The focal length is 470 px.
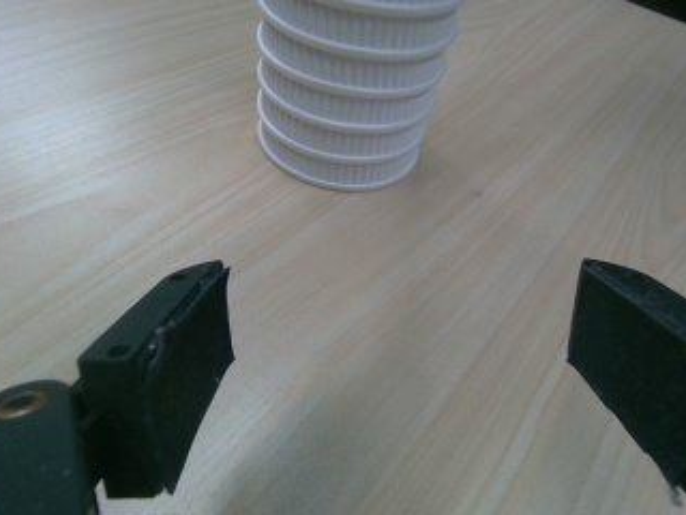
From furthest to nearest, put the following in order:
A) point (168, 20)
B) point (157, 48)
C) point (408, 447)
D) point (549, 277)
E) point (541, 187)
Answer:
1. point (168, 20)
2. point (157, 48)
3. point (541, 187)
4. point (549, 277)
5. point (408, 447)

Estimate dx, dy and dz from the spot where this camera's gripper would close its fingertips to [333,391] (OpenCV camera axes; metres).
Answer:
(-0.016, 0.034, 0.031)

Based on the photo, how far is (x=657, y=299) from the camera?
0.247 feet

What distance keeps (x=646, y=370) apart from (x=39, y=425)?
0.088 meters

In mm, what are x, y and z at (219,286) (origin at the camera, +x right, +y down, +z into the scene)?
(-24, 6, 92)

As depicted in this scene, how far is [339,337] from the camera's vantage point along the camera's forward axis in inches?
6.17

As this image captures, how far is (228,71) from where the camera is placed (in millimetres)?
258

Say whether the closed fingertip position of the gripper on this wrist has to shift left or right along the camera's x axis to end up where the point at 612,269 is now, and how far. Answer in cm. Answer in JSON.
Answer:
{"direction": "right", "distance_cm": 3.7}

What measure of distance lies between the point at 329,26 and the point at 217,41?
0.501 ft

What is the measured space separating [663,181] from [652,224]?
4.4 centimetres

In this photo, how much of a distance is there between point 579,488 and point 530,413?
0.080 ft

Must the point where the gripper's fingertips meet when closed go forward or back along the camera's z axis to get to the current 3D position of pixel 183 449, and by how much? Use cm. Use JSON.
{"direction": "back", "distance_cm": 3.7}

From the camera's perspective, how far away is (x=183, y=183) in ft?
0.638

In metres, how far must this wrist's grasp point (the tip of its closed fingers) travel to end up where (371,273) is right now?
0.064

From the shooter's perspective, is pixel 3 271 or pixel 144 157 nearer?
pixel 3 271

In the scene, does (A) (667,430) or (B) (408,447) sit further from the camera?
(B) (408,447)

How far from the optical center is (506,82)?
296 mm

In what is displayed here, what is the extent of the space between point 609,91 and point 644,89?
0.035 metres

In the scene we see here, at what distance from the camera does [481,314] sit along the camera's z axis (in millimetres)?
171

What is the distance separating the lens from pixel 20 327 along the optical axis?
144mm

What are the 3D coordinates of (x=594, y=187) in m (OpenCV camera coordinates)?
(0.129, -0.036, 0.234)

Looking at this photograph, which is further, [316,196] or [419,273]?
[316,196]

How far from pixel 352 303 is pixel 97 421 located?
108mm

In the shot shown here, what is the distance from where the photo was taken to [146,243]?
172 mm

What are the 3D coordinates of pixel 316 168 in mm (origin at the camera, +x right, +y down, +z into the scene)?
(-11, -38, 199)

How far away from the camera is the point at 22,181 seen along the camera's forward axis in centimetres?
18.3

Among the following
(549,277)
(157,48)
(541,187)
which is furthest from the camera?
(157,48)
